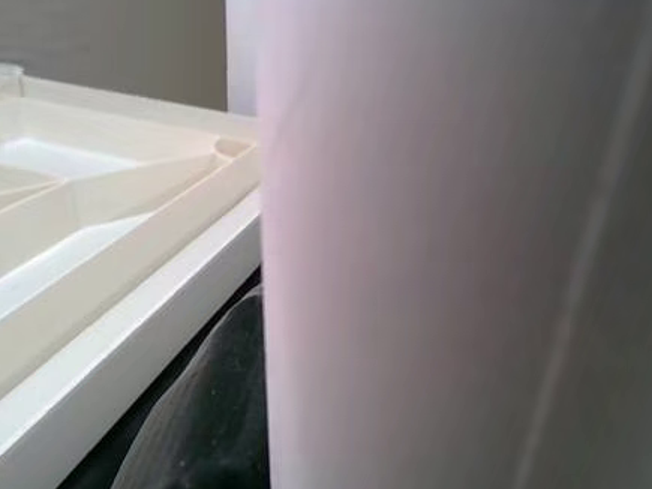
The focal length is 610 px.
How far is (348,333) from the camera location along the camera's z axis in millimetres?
61

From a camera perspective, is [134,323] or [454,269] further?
[134,323]

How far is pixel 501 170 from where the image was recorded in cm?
5.1

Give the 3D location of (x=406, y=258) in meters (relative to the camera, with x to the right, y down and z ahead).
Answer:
(0.007, 0.001, 0.056)

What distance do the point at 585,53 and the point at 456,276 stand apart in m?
0.022

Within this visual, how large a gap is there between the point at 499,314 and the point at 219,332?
0.122 ft

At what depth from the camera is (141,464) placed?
6.5 cm

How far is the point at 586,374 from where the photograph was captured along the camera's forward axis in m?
0.056

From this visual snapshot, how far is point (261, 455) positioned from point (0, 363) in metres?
0.200

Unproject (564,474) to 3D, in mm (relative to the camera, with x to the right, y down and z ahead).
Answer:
(25, 24, 61)

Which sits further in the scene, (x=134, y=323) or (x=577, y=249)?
(x=134, y=323)

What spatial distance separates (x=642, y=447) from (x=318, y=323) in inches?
1.38

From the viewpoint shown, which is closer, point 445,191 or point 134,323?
point 445,191

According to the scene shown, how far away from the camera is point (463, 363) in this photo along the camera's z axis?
2.27 inches

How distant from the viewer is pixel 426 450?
6.2cm

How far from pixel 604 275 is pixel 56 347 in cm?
24.3

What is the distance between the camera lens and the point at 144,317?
0.863ft

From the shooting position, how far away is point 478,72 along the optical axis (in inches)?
1.90

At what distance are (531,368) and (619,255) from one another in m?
0.014

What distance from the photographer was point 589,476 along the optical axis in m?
0.061

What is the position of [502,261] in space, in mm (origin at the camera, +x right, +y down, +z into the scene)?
(16, 2, 53)
